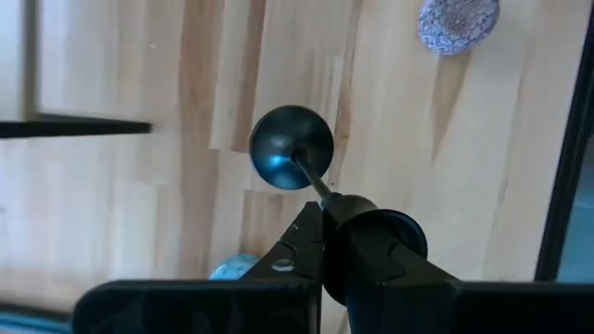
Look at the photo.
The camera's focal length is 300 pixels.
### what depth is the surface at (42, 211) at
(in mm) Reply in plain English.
From where the picture was taken, the surface at (42, 211) is about 361mm away.

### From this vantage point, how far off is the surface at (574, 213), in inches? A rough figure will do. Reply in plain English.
The range from the camera to the surface at (574, 213) is 13in.

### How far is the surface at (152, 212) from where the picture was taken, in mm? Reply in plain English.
Looking through the camera, the surface at (152, 212) is about 353mm away.

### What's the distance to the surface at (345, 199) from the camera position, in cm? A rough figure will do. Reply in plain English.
From the viewpoint of this photo, the surface at (345, 199) is 10cm away.

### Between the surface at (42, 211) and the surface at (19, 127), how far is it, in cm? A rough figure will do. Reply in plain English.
A straight line from the surface at (19, 127) to the surface at (42, 211) would be 23cm long.

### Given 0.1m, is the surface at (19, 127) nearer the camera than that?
nope

